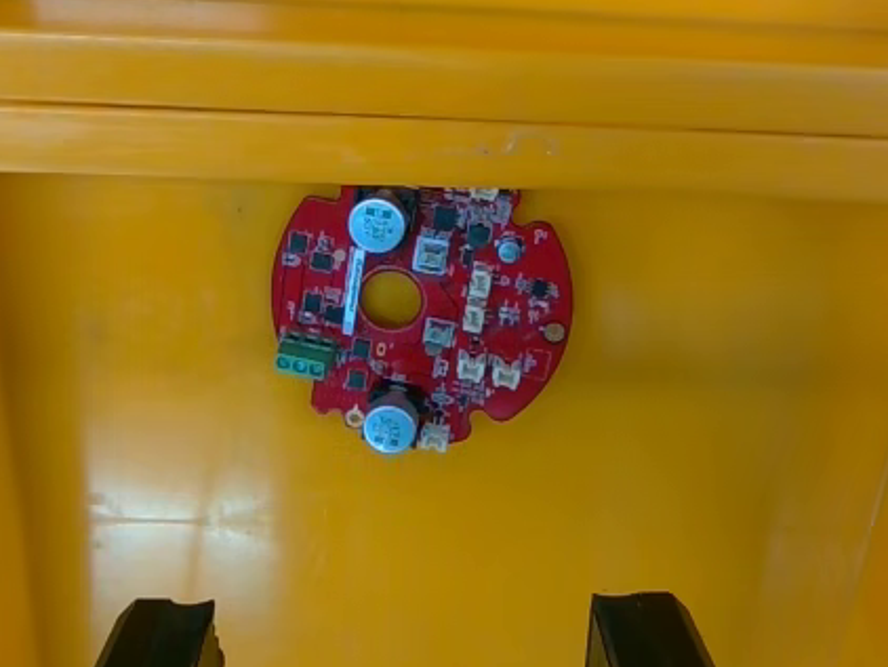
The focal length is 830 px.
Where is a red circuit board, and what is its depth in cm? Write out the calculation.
Pixel: (527, 314)
Edges: (274, 318), (571, 318)
Size in pixels = 571 - 274 = 297 px
True size ≈ 8.9 cm
Distance = focal length × true size / size in pixels = 830 × 8.9 / 297 = 24.9 cm
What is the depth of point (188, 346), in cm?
26.0
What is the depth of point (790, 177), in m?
0.186
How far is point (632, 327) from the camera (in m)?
0.264
